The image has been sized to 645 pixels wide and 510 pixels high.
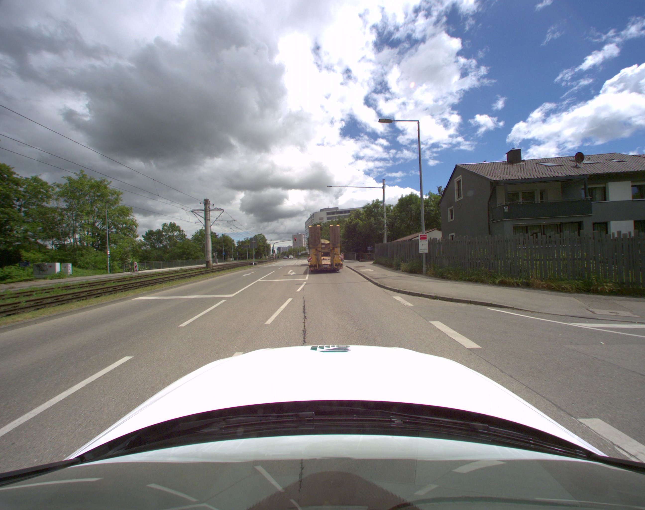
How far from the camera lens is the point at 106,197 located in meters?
32.1

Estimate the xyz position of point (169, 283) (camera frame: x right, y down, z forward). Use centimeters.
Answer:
(-947, 174, 1448)

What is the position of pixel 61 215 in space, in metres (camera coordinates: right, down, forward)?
(-33.35, -4.68, 30.27)

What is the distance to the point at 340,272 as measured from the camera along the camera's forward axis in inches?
712

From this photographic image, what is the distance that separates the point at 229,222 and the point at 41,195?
2507 cm

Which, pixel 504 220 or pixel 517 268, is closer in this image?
pixel 517 268

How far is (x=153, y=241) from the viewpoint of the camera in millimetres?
62541

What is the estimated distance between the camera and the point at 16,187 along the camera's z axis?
3095cm

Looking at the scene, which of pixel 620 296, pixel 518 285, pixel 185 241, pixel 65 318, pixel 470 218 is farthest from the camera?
pixel 185 241

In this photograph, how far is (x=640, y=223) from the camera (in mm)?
16755

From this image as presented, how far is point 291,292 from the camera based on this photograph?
9.57 metres

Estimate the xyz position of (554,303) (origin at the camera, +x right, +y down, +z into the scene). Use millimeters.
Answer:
(6303, 1363, 6702)

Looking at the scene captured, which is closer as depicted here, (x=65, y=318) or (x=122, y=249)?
(x=65, y=318)

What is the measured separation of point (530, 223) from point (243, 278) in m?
19.5

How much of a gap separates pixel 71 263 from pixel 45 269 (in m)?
4.22

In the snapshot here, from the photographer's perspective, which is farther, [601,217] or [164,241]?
[164,241]

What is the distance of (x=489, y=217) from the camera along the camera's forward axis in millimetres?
17655

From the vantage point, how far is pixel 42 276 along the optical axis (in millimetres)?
23684

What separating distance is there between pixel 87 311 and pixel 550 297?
13536 mm

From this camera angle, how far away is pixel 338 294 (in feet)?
28.8

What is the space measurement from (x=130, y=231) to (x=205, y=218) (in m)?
14.2

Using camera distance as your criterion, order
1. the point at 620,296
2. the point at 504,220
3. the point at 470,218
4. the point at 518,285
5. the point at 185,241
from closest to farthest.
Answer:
the point at 620,296
the point at 518,285
the point at 504,220
the point at 470,218
the point at 185,241

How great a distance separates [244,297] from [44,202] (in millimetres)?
41760
